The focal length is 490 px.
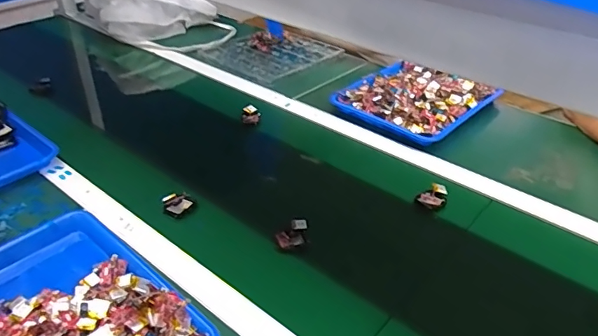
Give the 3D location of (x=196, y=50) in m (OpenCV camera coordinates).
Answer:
(-0.249, -0.285, 1.181)

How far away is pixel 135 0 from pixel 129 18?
48 mm

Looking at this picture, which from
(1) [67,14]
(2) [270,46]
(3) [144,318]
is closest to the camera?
(3) [144,318]

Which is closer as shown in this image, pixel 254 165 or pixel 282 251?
pixel 282 251

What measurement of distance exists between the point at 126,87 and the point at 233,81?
40.9 cm

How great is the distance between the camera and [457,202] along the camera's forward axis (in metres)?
0.75

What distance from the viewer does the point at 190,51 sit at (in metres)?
1.18

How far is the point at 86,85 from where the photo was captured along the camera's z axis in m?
1.53

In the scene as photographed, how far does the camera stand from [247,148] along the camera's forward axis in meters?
1.80

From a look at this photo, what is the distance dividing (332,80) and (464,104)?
29.5 centimetres

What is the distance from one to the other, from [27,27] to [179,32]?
19.56 inches

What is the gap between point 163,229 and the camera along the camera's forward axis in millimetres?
711

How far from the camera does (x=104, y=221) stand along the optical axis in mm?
698

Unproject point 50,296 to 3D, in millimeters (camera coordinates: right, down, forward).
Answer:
(-295, 152, 578)

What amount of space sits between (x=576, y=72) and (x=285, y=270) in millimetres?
473

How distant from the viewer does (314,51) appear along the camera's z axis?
120.4cm

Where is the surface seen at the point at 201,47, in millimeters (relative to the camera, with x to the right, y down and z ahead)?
(-239, -295, 1194)

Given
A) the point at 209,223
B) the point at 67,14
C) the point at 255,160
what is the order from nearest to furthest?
the point at 209,223
the point at 67,14
the point at 255,160

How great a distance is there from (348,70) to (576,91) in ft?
2.96

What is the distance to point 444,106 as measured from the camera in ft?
3.04

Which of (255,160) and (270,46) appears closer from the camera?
(270,46)

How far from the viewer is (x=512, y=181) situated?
79.1cm

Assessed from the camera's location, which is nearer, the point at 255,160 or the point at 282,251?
the point at 282,251
